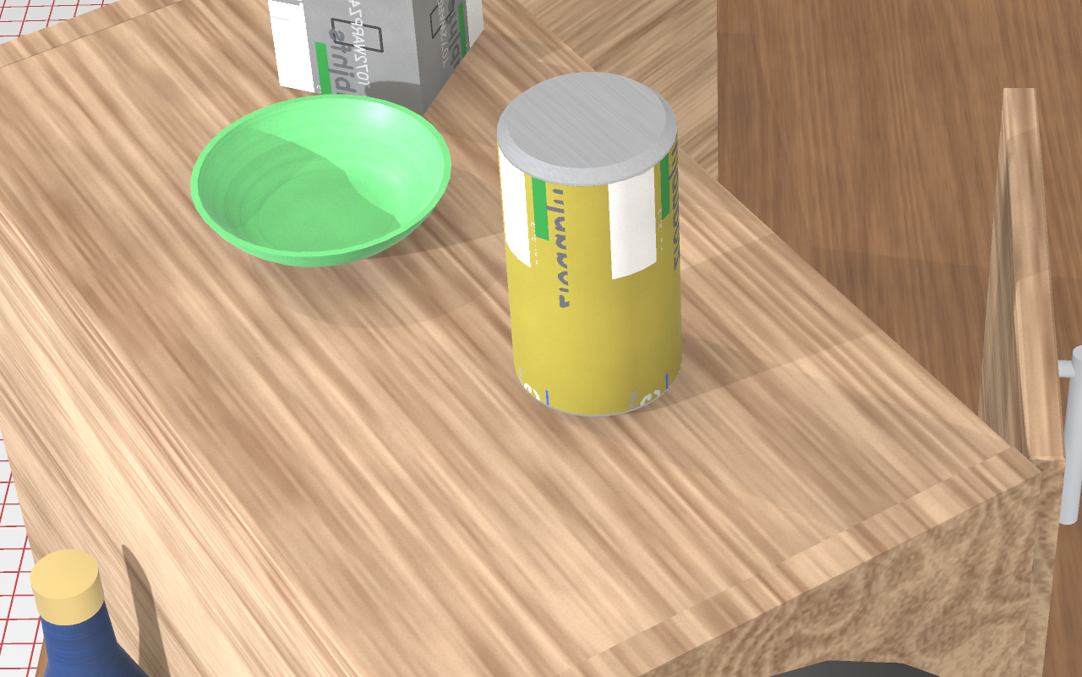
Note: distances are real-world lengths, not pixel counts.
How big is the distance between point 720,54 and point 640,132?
34.55 inches

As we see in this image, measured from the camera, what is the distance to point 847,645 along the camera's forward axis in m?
1.008

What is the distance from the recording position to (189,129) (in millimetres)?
1198

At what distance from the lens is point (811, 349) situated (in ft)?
3.512

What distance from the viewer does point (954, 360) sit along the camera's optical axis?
160.5cm

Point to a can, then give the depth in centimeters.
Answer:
(592,242), 98.4 centimeters

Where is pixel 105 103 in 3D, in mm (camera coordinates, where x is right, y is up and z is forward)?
(-195, 105, 1216)

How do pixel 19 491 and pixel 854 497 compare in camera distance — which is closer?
pixel 854 497

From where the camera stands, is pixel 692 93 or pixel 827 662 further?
pixel 692 93

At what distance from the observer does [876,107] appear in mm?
1792

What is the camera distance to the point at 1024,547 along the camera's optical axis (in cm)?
103.6

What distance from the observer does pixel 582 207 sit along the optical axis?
38.32 inches

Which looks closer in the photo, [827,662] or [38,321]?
[827,662]

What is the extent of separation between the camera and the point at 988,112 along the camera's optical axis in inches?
70.16

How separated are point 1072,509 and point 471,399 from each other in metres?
0.387

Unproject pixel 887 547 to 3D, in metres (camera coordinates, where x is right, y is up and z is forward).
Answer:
(0.126, -0.076, 0.988)

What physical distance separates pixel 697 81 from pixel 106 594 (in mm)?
504

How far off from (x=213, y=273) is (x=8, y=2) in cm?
245.5
